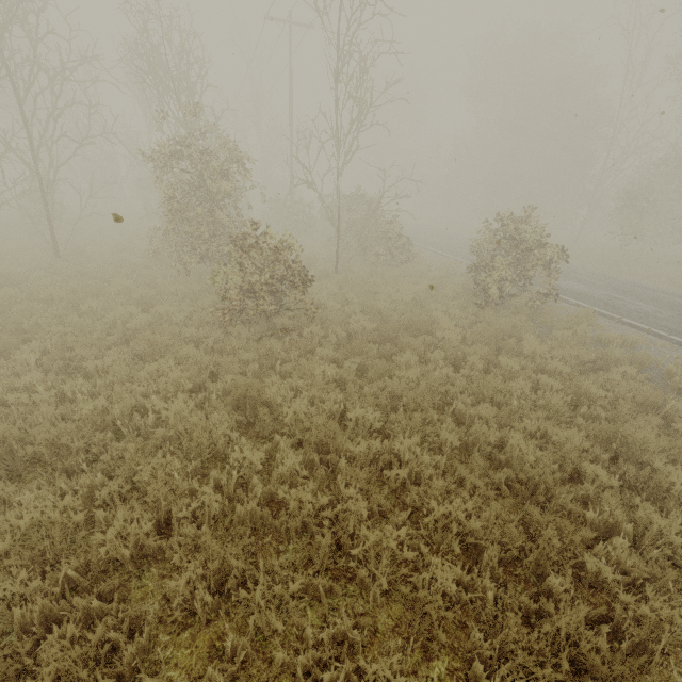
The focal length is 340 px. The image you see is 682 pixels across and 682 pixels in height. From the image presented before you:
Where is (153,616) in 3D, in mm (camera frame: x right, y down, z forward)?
(-1772, 2610, 3230)

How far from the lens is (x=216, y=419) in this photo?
5.38 meters

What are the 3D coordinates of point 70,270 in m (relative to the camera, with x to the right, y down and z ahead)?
(-8.89, -2.33, 11.23)

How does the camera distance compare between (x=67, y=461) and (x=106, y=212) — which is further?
(x=106, y=212)

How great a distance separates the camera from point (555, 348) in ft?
27.2

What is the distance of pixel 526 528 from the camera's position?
14.0ft

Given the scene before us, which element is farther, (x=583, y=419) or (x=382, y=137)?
(x=382, y=137)

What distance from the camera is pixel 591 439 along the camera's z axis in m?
5.41

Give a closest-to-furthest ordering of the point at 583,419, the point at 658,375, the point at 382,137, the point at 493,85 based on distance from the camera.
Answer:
the point at 583,419, the point at 658,375, the point at 493,85, the point at 382,137

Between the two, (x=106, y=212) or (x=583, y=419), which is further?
(x=106, y=212)

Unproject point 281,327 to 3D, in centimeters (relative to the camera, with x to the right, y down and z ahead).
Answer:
(-153, -34, 881)

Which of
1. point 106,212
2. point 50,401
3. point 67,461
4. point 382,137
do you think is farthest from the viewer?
point 382,137

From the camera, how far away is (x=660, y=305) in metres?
13.0

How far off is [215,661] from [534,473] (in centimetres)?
418

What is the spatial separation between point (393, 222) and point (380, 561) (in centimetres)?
1496

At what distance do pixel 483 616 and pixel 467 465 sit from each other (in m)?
2.01

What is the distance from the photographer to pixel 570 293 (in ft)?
45.8

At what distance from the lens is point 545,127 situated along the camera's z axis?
28.1 m

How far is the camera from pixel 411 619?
3.32 metres

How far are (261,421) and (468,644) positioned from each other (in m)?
3.74

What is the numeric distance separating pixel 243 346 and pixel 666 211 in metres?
30.2
